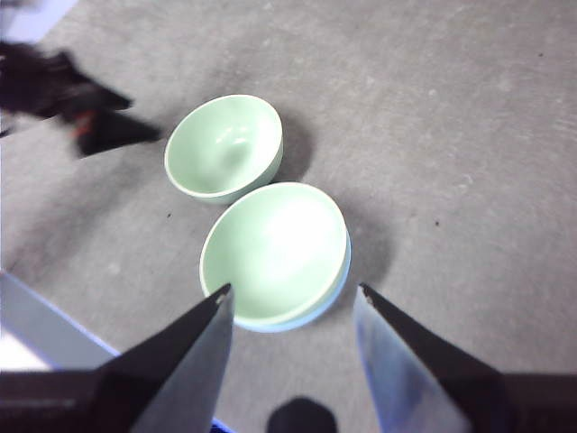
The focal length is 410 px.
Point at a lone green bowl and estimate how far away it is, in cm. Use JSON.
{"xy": [224, 145], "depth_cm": 50.2}
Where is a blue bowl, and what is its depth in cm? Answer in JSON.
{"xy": [312, 314], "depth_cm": 32.8}
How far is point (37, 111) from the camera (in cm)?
39.1
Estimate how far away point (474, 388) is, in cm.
6.5
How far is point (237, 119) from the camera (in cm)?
49.0
